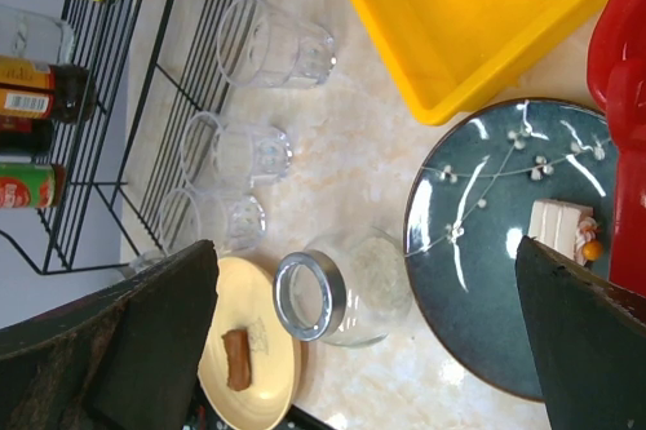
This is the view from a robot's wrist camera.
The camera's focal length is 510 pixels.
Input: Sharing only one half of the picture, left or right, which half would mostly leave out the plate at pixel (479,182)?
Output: left
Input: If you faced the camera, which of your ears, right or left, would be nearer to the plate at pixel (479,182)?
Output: left
